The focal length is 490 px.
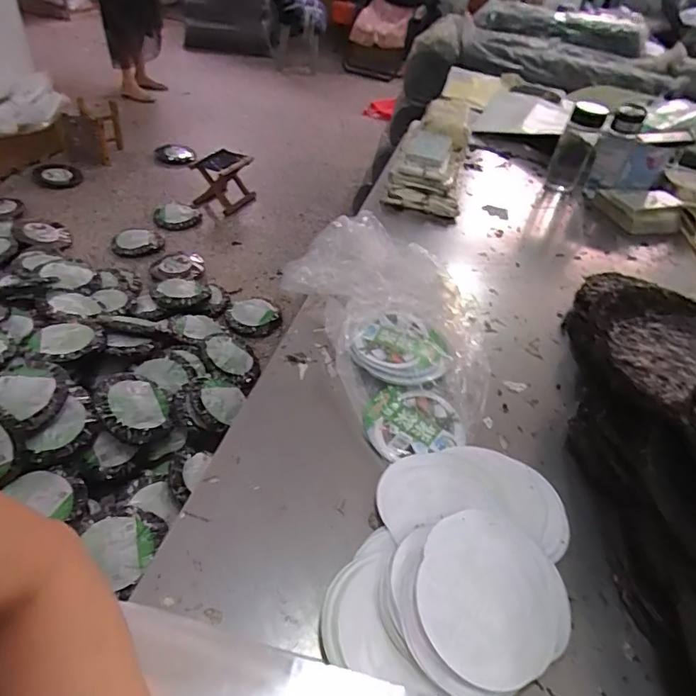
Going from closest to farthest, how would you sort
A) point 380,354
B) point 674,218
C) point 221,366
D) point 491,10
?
point 380,354 < point 674,218 < point 221,366 < point 491,10

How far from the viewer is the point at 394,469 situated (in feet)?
1.78

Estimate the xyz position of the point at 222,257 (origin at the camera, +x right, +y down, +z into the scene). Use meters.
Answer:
(-0.518, -0.372, 2.022)

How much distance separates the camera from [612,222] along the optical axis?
1064mm

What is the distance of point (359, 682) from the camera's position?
0.38 meters

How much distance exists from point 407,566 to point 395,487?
0.09 m

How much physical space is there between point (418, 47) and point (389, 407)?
5.215 ft

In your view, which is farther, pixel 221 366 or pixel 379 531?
pixel 221 366

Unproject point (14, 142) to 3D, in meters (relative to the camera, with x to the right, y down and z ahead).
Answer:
(-1.573, -0.968, 2.315)

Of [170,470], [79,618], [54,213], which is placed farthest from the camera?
[54,213]

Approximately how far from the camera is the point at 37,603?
289 millimetres

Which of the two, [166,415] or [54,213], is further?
[54,213]

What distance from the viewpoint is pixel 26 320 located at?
141.1 cm

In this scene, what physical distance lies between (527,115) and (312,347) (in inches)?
44.21

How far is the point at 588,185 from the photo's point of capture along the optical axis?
1146mm

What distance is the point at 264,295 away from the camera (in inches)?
73.16

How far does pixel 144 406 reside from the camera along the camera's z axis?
123.6 centimetres

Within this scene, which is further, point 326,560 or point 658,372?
point 658,372

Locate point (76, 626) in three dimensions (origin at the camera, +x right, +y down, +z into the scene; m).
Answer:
(-0.166, 0.170, 0.300)

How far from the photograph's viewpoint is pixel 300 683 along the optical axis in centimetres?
38.2

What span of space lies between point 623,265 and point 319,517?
31.24 inches

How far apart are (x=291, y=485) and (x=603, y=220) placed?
0.93 meters

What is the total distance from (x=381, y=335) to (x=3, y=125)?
2505mm
